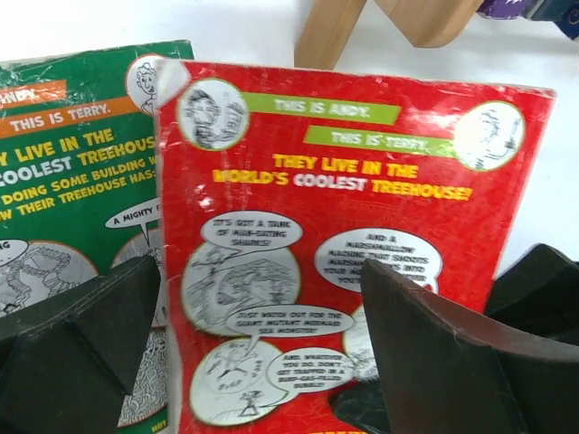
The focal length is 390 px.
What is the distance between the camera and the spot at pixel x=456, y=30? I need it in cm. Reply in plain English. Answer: I'd estimate 15.9 centimeters.
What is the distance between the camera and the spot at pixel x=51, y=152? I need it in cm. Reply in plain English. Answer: I'd estimate 12.9 centimeters.
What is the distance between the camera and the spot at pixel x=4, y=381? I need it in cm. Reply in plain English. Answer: I'd estimate 6.3 centimeters.
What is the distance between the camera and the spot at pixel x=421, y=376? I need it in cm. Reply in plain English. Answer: I'd estimate 8.8 centimeters.
